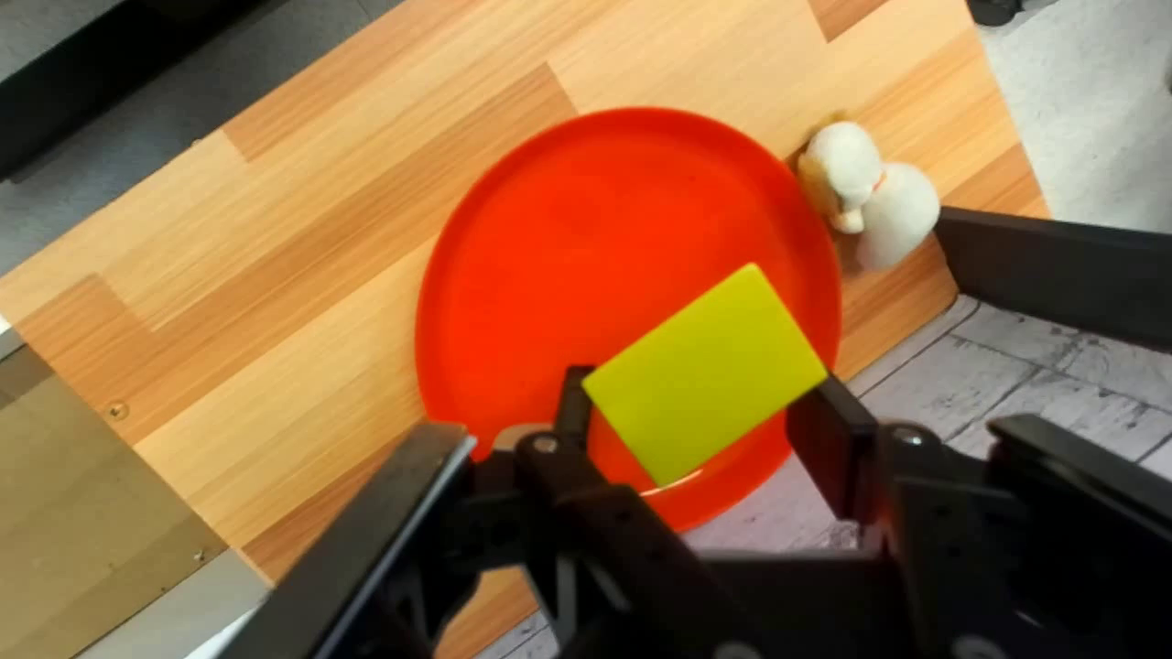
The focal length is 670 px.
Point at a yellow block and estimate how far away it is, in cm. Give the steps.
Pixel: (721, 364)
Edge pixels: (619, 436), (791, 317)
Size in pixels = √((791 - 619)² + (436 - 317)²) = 209 px
Real size ≈ 4.6 cm
Distance = focal length × real size / size in pixels = 670 × 4.6 / 209 = 14.7 cm
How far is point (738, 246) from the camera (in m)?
0.294
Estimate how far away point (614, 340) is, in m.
0.295
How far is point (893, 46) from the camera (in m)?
0.295
